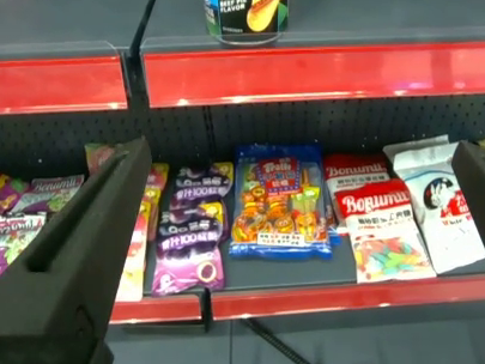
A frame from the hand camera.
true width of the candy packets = 6 inches
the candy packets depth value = 27 inches
